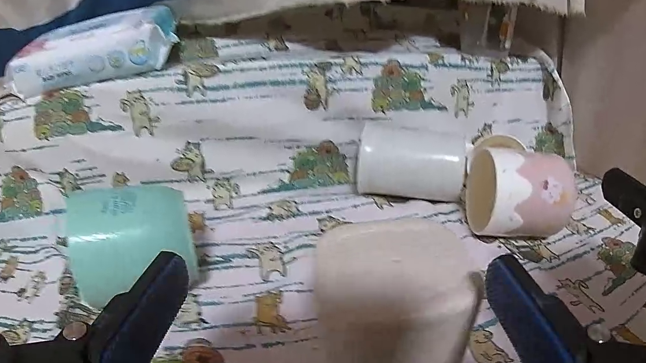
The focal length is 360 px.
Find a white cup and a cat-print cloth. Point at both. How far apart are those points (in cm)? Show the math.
White cup: pixel (414, 164), depth ≈ 36.0 cm
Cat-print cloth: pixel (254, 128), depth ≈ 38.2 cm
Gap across the image ≈ 17.5 cm
Depth gap = 38.2 - 36.0 = 2.2 cm
Distance = sqrt(gap across the image^2 + depth gap^2) = sqrt(17.5^2 + 2.2^2) = 17.6 cm
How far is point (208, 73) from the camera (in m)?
0.35
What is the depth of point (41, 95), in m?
0.29
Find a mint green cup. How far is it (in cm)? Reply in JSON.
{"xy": [115, 229], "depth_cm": 19.8}
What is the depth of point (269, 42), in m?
0.45
